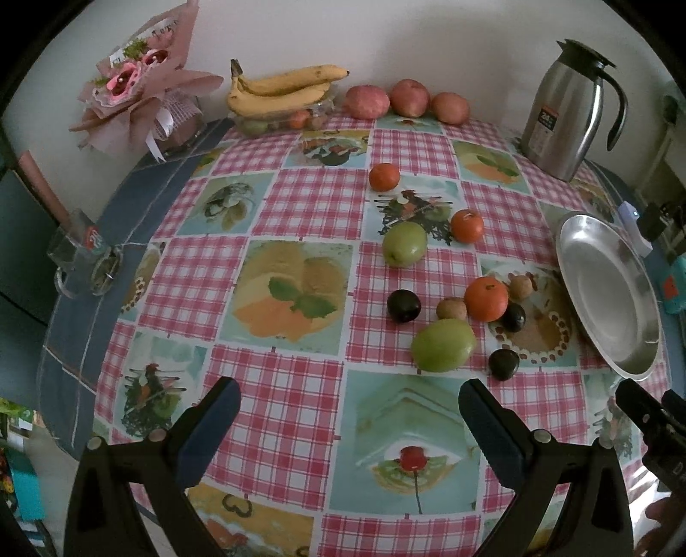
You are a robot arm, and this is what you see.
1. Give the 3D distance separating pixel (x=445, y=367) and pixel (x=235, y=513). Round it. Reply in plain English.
The 3D distance between pixel (x=445, y=367) and pixel (x=235, y=513) comes to 8 in.
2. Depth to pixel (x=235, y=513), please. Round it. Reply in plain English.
The camera is separated from pixel (x=235, y=513) by 6 in.
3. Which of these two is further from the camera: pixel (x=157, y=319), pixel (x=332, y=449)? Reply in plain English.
Comparing pixel (x=332, y=449) and pixel (x=157, y=319), the more distant object is pixel (x=157, y=319).
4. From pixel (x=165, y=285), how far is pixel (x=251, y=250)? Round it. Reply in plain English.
The distance from pixel (x=165, y=285) to pixel (x=251, y=250) is 5 in.
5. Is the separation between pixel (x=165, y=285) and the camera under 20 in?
Yes.
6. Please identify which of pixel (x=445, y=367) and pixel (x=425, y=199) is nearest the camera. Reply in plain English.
Depth-wise, of pixel (x=445, y=367) and pixel (x=425, y=199), the nearer is pixel (x=445, y=367).
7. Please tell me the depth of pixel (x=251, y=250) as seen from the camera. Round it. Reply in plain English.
The depth of pixel (x=251, y=250) is 10 in.
